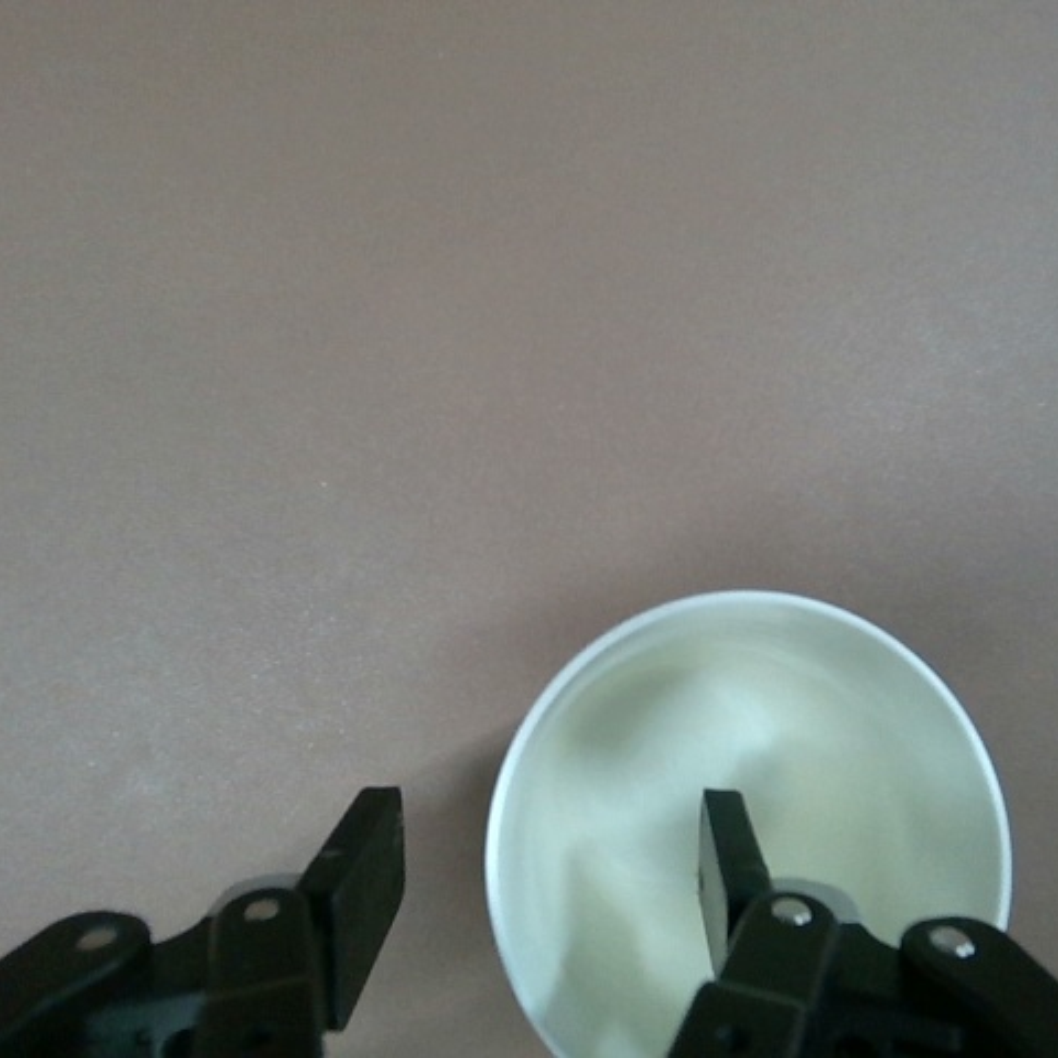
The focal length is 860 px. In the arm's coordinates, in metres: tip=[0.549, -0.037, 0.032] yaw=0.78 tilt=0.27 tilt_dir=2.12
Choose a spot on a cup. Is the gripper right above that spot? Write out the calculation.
Cup: at (774, 695)
Going straight down, the gripper lands at: (548, 859)
Offset right in the picture ≈ 0.051 m
Offset up in the picture ≈ 0.031 m
Picture right, in the arm's axes = (cos(yaw), sin(yaw)) = (cos(0.78), sin(0.78)) = (0.711, 0.703)
Picture up, in the arm's axes = (-sin(yaw), cos(yaw)) = (-0.703, 0.711)
Move = offset right × picture right + offset up × picture up = 0.051 × (0.711, 0.703) + 0.031 × (-0.703, 0.711) = (0.014, 0.058) m
Target = tip + move = (0.549, -0.037) + (0.014, 0.058) = (0.563, 0.021) m
Length of the move = √(0.014² + 0.058²) = 0.060 m
Lined up (within 0.02 m)? 0.060 ≥ 0.02, so no
